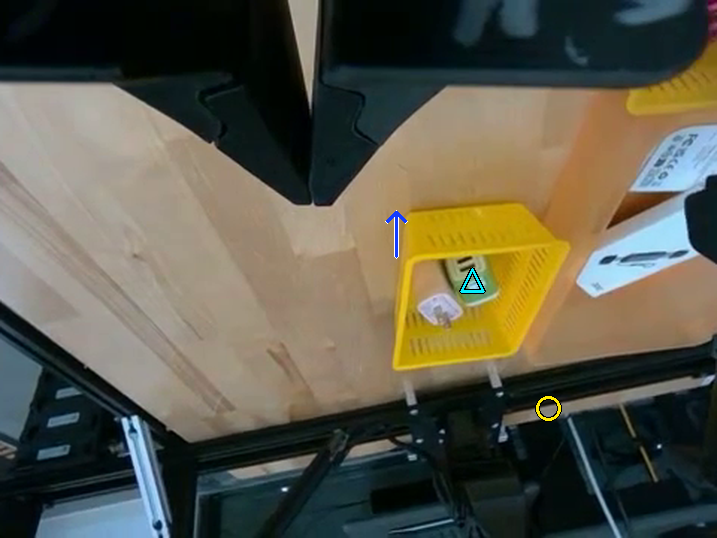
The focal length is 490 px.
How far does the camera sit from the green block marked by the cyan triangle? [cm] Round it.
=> 38
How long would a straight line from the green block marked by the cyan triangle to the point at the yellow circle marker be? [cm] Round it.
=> 45
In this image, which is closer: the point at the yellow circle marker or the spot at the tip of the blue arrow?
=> spot at the tip of the blue arrow
